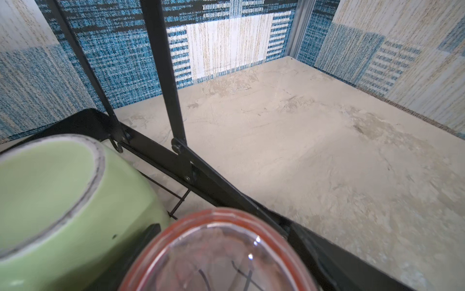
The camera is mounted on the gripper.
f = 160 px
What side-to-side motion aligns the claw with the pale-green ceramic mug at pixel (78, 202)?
left by 59 millimeters
